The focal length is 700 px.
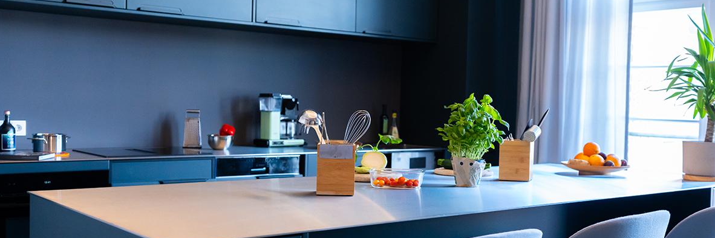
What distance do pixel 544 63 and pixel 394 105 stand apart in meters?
1.16

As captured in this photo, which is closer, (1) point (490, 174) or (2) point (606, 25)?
(1) point (490, 174)

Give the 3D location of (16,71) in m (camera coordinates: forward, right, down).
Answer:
(3.58, -1.75, -0.24)

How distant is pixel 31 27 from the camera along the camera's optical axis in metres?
3.60

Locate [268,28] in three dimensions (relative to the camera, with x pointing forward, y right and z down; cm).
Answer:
(409, -52, -53)

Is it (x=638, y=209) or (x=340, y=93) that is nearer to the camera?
(x=638, y=209)

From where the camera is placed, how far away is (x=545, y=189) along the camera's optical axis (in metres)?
2.27

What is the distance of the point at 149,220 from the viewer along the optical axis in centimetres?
154

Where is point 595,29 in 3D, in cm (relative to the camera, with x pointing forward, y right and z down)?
(420, 142, -54)

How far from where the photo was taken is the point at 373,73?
16.3ft

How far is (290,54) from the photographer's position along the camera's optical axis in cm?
454

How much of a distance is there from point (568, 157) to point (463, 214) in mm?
2704

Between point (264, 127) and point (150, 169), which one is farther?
point (264, 127)

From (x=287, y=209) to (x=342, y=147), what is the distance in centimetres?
31

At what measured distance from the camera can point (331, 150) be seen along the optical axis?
6.52ft

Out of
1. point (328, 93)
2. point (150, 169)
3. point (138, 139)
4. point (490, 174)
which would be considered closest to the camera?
point (490, 174)

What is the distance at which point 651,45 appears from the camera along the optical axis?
4120 mm

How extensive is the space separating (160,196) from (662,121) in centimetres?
315

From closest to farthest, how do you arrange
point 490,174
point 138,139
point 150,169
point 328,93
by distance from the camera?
point 490,174 < point 150,169 < point 138,139 < point 328,93

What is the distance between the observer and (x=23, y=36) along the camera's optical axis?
3.58m

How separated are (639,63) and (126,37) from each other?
9.78 feet

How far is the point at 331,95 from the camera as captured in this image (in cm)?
476

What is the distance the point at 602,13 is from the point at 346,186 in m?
2.74
